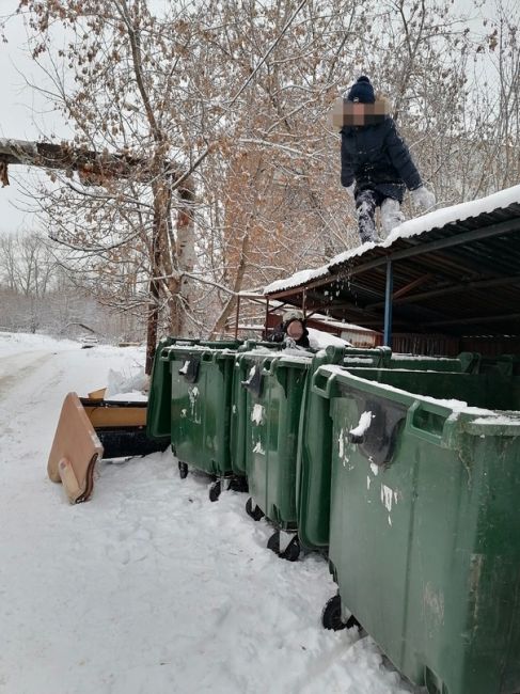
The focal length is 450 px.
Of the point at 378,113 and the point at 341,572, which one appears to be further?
the point at 378,113

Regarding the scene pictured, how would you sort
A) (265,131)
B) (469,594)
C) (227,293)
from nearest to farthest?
(469,594) < (265,131) < (227,293)

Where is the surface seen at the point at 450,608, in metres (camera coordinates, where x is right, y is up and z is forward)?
(0.59, -0.81, 1.39)

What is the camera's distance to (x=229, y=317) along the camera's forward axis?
11.0 m

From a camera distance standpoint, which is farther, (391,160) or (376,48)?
(376,48)

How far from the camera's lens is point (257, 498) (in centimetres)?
327

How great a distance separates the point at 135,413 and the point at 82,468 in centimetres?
141

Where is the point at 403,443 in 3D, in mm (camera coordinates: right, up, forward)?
(519, -350, 1633)

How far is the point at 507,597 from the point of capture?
1.37m

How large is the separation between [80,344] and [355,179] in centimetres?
4276

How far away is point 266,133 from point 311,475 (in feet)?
24.0

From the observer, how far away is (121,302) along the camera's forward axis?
9312mm

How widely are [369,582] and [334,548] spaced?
1.23ft

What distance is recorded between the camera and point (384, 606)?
177 centimetres

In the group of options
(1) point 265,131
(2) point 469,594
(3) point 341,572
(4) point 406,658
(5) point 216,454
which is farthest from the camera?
(1) point 265,131

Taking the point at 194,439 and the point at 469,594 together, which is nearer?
the point at 469,594

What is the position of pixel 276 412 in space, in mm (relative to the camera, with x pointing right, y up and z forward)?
(106, -434, 2980)

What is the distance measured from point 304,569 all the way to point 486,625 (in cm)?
168

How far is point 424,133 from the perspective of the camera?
11414 mm

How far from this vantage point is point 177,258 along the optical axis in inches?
354

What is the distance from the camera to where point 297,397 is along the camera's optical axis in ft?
9.27

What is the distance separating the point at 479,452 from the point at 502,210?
2478 mm

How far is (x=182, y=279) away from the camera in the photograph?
902cm
